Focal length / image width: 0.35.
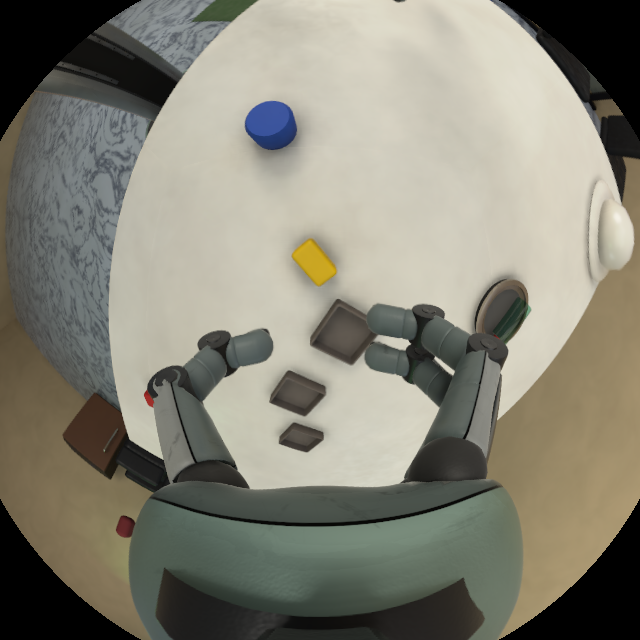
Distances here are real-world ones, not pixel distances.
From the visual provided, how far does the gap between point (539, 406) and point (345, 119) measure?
2016mm

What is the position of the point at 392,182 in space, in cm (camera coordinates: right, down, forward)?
(8.5, -16.2, 21.6)

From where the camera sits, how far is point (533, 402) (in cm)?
104.6

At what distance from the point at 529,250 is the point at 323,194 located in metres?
0.350

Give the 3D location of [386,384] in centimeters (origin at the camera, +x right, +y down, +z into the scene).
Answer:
(11.4, 11.1, 35.7)

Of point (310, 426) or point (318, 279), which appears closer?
point (318, 279)

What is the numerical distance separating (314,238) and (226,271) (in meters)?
0.122

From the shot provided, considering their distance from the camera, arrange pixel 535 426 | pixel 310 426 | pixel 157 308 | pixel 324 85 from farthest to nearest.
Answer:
pixel 535 426 > pixel 310 426 > pixel 157 308 > pixel 324 85

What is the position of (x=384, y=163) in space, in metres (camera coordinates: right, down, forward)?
(0.075, -0.183, 0.205)

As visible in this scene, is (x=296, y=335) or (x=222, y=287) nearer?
(x=222, y=287)

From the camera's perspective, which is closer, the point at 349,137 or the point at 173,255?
the point at 349,137

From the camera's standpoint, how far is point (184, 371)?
7.8cm

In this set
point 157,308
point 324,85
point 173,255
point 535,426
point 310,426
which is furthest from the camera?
point 535,426

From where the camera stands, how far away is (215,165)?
0.202 metres

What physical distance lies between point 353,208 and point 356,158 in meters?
0.063

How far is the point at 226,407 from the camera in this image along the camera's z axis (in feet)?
1.280

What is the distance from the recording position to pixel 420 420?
0.413 metres

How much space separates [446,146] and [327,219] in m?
0.191

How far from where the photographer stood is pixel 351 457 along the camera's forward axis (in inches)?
18.88

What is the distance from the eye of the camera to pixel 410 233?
0.244 metres

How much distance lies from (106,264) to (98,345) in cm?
88.0

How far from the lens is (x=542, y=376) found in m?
1.060

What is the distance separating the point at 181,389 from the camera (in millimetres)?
69
